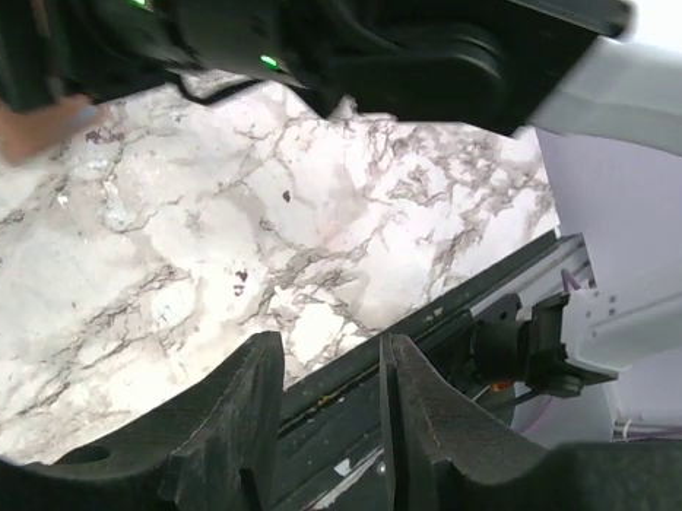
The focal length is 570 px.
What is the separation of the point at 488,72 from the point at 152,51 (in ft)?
0.46

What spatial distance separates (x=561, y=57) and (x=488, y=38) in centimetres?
2.4

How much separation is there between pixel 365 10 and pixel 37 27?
152 mm

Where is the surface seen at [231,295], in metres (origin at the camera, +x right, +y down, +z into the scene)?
(-0.079, 0.029, 0.417)

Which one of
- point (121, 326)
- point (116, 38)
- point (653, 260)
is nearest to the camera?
point (116, 38)

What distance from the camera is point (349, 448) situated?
0.47 m

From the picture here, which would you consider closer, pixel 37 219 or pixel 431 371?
pixel 431 371

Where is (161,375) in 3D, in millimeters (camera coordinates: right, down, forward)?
(-117, 79, 373)

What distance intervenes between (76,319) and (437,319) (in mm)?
347

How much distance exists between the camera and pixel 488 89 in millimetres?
173

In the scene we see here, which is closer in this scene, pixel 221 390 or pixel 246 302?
pixel 221 390

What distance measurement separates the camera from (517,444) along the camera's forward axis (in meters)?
0.07

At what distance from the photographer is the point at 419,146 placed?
0.59 m

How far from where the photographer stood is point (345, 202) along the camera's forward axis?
1.671 ft

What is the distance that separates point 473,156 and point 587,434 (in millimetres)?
412

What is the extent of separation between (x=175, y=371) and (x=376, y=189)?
255 millimetres

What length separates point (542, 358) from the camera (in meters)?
0.50

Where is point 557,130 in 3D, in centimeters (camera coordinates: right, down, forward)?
(7.9, -4.5, 20.8)

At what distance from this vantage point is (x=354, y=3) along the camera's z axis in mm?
178

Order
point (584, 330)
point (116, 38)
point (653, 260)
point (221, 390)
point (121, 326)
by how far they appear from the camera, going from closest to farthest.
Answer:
point (221, 390)
point (116, 38)
point (121, 326)
point (584, 330)
point (653, 260)

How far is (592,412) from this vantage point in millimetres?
771

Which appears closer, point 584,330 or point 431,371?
point 431,371

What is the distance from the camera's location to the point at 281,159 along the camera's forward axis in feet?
1.53
